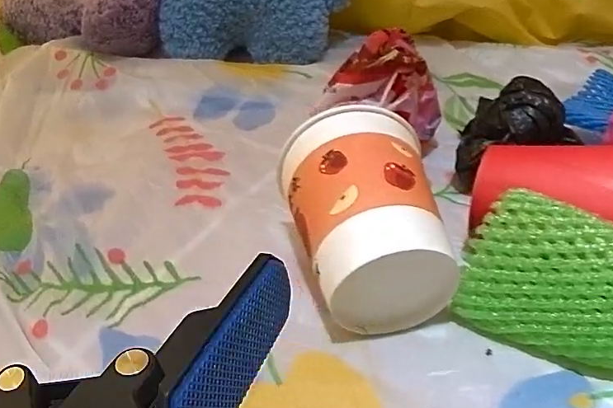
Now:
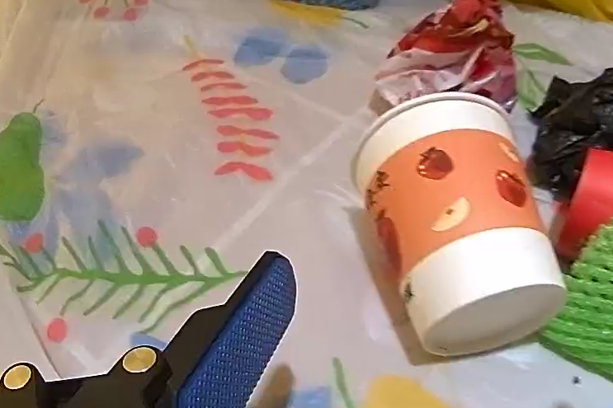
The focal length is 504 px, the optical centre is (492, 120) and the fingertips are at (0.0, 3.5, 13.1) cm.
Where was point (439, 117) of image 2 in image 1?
[338, 126]
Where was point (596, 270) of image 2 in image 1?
[489, 244]
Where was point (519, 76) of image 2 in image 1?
[446, 100]
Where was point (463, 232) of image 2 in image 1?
[353, 212]
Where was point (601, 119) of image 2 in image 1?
[510, 122]
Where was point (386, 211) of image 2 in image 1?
[299, 209]
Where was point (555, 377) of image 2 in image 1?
[468, 350]
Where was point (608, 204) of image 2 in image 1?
[505, 189]
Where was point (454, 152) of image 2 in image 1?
[347, 151]
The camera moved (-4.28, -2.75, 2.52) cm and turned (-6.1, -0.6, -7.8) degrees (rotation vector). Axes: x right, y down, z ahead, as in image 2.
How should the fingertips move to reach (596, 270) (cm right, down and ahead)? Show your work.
In image 1: (489, 244)
Lens distortion: small
With the camera's turn undone = (489, 244) rotated by (6.1, 0.6, 7.8) degrees = (481, 187)
Shift in x = 481 - 596 = -115 px
Pixels from centre = 481 - 492 = -11 px
Depth = (focal length × move right - pixels from centre × move ahead) / shift = (504 × (-4.28) - (-11) × 2.52) / (-115) = (-2157.12 - (-27.72)) / (-115) = -2129.4 / (-115) = 18.5 cm
Right of the camera ≈ 4.0 cm
Down from the camera ≈ 5.8 cm
From the fingertips = (right, down, depth) - fingertips = (4.0, 5.8, 18.5) - (0.0, 3.5, 13.1) = (4.0, 2.3, 5.4) cm
Would the fingertips close on that exact spot? no
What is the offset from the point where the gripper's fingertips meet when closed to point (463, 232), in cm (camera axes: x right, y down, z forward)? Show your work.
In image 1: (353, 212)
Lens distortion: small
With the camera's turn undone = (353, 212) rotated by (6.1, 0.6, 7.8) degrees = (353, 138)
Shift in x = 353 - 463 = -110 px
Pixels from centre = 353 - 492 = -139 px
Depth = (focal length × move right - pixels from centre × move ahead) / shift = (504 × (-4.28) - (-139) × 2.52) / (-110) = (-2157.12 - (-350.28)) / (-110) = -1806.84 / (-110) = 16.4 cm
Right of the camera = (x - centre x) × depth / focal length = (463 - 492) × 16.4 / 504 = -0.9 cm
Down from the camera = (y - centre y) × depth / focal length = (232 - 120) × 16.4 / 504 = 3.6 cm
From the fingertips = (right, down, depth) - fingertips = (-0.9, 3.6, 16.4) - (0.0, 3.5, 13.1) = (-0.9, 0.1, 3.3) cm
Would the fingertips close on that exact spot? no
